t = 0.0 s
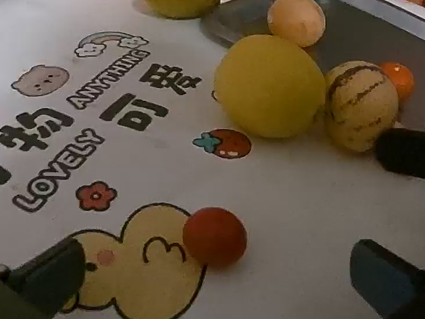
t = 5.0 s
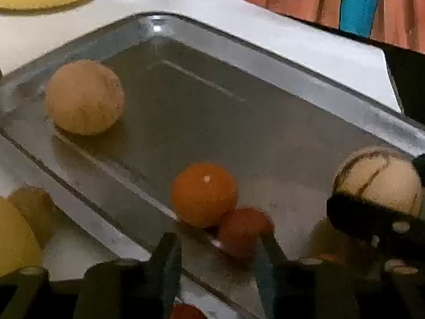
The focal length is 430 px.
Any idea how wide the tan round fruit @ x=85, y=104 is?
about 4.8 centimeters
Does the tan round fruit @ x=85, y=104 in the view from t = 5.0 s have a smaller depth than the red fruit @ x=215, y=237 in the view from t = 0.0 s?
no
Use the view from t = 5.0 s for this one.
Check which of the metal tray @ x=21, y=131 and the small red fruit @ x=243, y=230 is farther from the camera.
the metal tray
